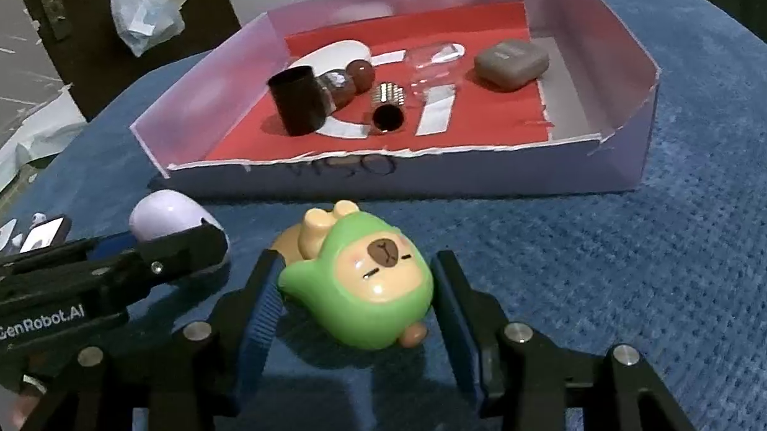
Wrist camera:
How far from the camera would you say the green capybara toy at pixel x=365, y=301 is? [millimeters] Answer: 97
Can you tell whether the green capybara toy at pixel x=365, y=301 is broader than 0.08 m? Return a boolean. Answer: false
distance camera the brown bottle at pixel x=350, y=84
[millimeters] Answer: 298
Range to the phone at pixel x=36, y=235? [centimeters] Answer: 29
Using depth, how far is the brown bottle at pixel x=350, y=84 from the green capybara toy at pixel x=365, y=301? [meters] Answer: 0.22
